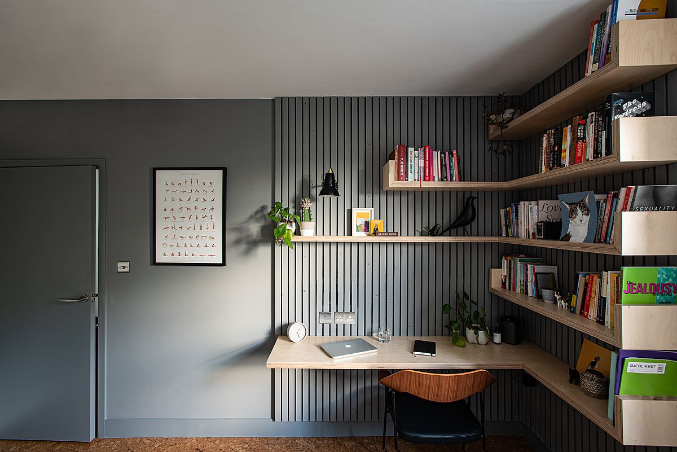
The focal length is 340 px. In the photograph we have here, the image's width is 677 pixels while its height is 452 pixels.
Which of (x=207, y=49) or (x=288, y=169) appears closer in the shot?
(x=207, y=49)

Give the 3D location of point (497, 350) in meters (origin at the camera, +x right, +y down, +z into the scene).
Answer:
(1.04, 0.82, 2.22)

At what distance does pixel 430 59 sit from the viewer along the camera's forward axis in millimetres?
1935

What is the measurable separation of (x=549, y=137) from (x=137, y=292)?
292 cm

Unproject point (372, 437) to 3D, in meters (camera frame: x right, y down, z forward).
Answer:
(0.25, 1.53, 2.46)

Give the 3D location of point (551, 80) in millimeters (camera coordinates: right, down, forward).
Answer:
(1329, -908, 2115)

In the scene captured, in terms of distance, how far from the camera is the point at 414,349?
86.0 inches

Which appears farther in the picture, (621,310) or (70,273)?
(70,273)

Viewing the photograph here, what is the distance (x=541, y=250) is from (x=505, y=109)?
38.4 inches

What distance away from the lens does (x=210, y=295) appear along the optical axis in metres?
2.52

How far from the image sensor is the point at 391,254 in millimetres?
2506

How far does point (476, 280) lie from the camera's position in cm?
250

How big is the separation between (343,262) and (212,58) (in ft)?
5.07

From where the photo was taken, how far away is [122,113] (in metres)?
2.54

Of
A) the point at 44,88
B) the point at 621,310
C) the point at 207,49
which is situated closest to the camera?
the point at 621,310

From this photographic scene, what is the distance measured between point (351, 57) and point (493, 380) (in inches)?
76.2

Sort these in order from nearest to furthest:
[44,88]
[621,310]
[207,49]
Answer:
[621,310] → [207,49] → [44,88]

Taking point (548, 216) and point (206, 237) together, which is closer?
point (548, 216)

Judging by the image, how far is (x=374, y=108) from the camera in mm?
2510

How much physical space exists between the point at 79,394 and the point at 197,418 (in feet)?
2.86

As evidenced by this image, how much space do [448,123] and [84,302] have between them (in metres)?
2.98

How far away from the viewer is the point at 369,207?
2.50 meters

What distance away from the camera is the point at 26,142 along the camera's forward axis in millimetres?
2537
